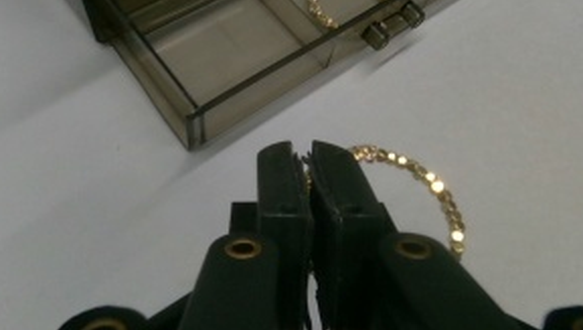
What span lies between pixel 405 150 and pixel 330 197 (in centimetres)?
13.1

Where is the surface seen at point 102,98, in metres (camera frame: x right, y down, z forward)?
(-0.087, -0.031, 0.194)

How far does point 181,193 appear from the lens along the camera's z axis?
0.18 m

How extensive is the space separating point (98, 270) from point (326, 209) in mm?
119

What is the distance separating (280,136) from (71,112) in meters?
0.09

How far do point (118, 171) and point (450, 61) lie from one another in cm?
17.3

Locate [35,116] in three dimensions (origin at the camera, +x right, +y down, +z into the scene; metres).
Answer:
(-0.114, -0.021, 0.185)

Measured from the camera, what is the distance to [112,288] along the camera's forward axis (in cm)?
16.1

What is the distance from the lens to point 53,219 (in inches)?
6.62

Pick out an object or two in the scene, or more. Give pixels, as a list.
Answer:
- gold bracelet (438, 187)

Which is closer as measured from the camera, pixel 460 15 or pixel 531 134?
pixel 531 134

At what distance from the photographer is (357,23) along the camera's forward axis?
196mm

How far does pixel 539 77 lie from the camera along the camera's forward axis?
0.775 feet

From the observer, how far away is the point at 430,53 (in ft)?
0.77

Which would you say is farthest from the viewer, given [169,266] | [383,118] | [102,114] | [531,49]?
[531,49]

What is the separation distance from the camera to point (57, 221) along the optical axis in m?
0.17

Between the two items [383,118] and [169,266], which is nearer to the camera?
[169,266]

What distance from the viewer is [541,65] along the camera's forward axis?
24.0 centimetres
